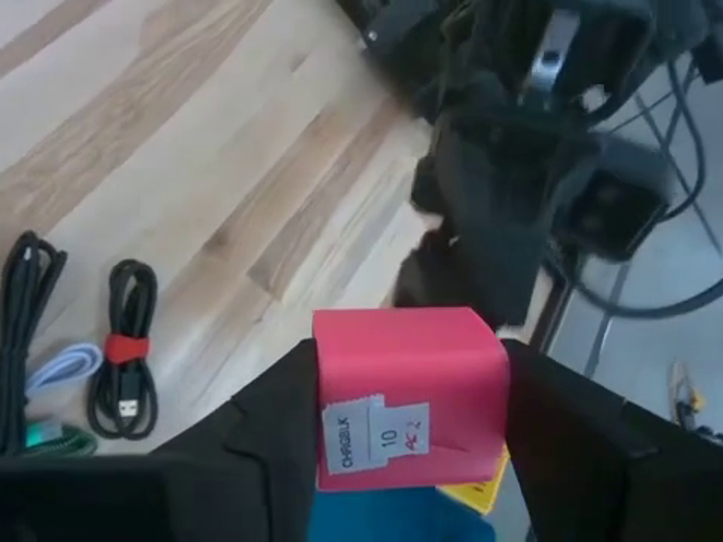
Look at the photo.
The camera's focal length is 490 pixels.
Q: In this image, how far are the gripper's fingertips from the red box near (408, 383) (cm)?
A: 1.5 cm.
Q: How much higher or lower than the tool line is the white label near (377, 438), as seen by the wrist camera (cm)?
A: Down: 0.9 cm.
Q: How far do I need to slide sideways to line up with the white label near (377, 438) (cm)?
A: Left: 0.8 cm.
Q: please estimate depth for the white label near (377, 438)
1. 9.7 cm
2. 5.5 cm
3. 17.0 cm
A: 1
